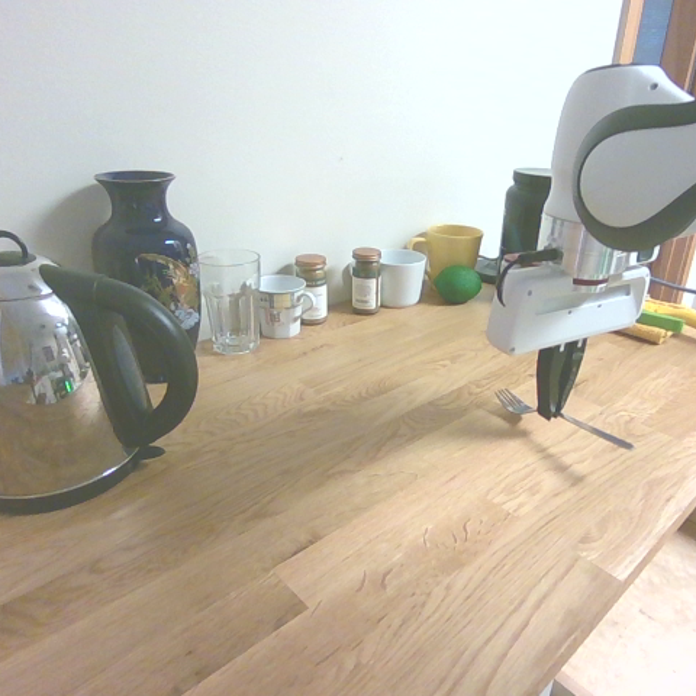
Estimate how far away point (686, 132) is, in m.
0.360
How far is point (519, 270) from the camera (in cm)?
52.2
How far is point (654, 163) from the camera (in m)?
0.371
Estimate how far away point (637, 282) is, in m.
0.601
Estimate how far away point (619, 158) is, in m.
0.384
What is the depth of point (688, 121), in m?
0.359
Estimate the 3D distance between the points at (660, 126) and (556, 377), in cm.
29.4
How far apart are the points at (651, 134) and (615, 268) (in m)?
0.178
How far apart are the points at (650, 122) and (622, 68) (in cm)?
12.5
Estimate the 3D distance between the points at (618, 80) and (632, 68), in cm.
1.4
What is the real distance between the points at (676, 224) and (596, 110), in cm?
15.2
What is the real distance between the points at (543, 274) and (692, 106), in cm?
19.4
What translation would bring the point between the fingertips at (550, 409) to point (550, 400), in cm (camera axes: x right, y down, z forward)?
-0.5, -1.2, -2.1
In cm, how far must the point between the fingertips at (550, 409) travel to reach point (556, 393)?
3.2
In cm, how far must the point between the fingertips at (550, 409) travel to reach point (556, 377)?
5.2
